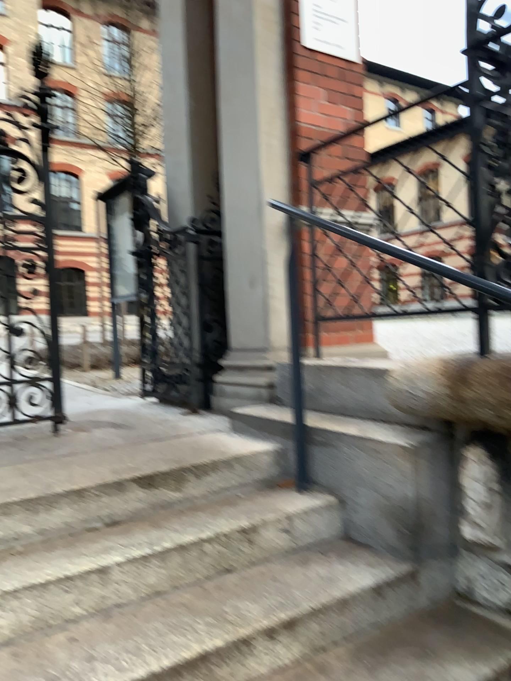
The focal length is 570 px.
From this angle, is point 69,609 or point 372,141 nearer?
point 69,609

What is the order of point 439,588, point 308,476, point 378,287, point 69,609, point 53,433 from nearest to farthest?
point 69,609 → point 439,588 → point 308,476 → point 378,287 → point 53,433

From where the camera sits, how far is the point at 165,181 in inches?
149

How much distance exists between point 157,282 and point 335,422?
6.77ft

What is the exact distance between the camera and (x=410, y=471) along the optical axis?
6.05 feet

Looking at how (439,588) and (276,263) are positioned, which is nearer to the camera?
(439,588)

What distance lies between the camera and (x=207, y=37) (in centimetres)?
358

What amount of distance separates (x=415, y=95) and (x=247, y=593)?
6.31 feet

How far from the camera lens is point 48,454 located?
7.57 ft

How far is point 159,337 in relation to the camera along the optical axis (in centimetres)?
380

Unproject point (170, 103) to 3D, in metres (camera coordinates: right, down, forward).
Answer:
(-0.55, -1.50, 3.71)

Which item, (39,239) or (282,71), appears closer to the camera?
(39,239)

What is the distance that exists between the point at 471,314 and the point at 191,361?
1948mm

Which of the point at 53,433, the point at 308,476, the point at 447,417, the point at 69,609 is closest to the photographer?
the point at 69,609

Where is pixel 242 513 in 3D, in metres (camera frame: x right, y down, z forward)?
(-0.04, 0.62, 1.95)

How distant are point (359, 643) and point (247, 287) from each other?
187cm

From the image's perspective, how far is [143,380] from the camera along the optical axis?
3.89 metres

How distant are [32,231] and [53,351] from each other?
606 millimetres

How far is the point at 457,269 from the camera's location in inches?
79.3

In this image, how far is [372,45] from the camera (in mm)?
3205

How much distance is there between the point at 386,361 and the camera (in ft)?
7.65

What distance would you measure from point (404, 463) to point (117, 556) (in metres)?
0.93

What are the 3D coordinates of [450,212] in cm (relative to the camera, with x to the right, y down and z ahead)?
(72, -44, 209)
